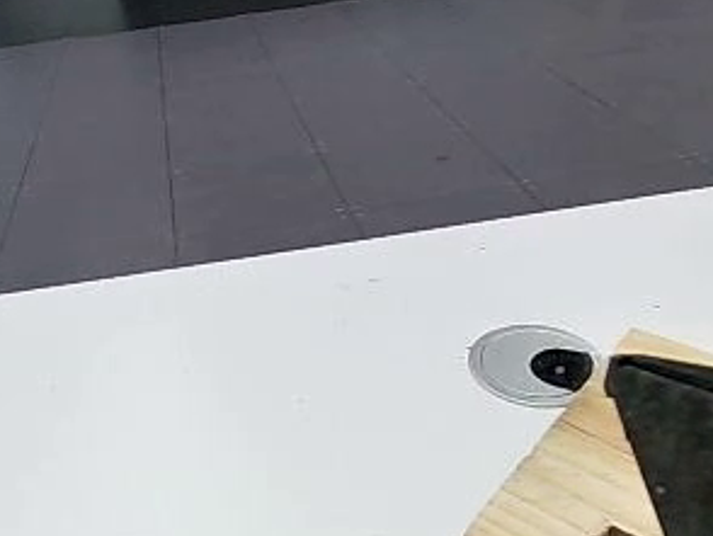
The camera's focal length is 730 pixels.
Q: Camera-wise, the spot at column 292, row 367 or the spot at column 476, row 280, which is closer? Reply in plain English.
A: It's the spot at column 292, row 367.
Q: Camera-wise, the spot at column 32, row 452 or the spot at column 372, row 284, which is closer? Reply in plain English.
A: It's the spot at column 32, row 452.
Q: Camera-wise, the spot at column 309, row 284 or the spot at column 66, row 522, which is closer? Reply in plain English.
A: It's the spot at column 66, row 522.
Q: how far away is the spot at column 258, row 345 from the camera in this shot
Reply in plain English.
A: I'd estimate 397 mm.
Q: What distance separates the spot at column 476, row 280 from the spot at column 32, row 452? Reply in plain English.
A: Just about 263 mm.
